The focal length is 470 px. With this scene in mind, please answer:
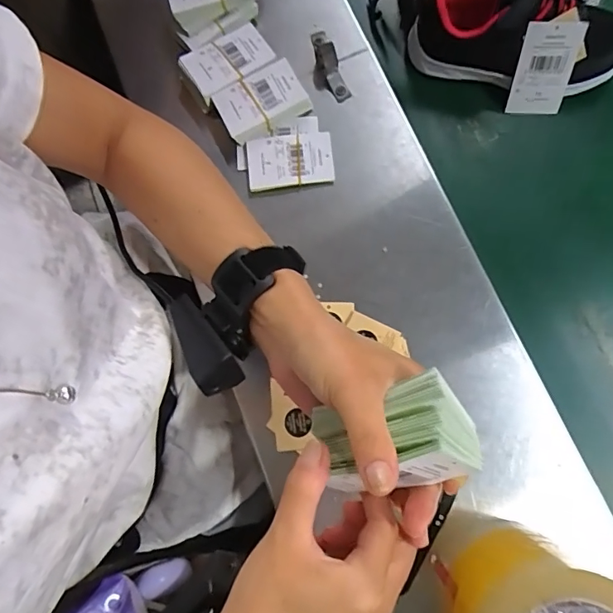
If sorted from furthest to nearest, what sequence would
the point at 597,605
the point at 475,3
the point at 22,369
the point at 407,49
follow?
the point at 407,49 > the point at 475,3 > the point at 597,605 > the point at 22,369

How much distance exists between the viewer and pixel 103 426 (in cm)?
24.7

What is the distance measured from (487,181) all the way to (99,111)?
347 millimetres

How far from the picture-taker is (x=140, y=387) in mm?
281

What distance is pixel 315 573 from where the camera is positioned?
0.751 ft

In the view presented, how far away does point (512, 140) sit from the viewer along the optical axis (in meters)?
0.45

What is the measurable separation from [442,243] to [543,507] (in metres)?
0.23

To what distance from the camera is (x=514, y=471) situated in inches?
14.62

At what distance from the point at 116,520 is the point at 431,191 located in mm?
364

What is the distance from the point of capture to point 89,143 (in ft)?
0.99

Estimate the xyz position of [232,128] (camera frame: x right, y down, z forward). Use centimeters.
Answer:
(-6.8, -16.3, 43.0)

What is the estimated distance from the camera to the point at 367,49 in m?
0.45

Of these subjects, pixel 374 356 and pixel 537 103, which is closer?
pixel 374 356

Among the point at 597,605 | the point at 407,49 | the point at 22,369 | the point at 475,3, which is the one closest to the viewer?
the point at 22,369

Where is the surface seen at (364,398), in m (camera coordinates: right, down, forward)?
(0.029, 0.046, 0.236)

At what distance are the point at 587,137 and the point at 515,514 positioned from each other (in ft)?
1.11

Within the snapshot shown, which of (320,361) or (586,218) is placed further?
(586,218)

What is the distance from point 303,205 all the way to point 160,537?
1.061 feet

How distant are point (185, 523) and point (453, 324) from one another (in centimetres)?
28.8

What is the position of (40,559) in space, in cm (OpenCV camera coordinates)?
(-11.6, 11.0, 20.4)

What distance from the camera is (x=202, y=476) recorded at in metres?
0.40

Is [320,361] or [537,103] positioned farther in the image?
[537,103]

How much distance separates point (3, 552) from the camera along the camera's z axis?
0.604 ft
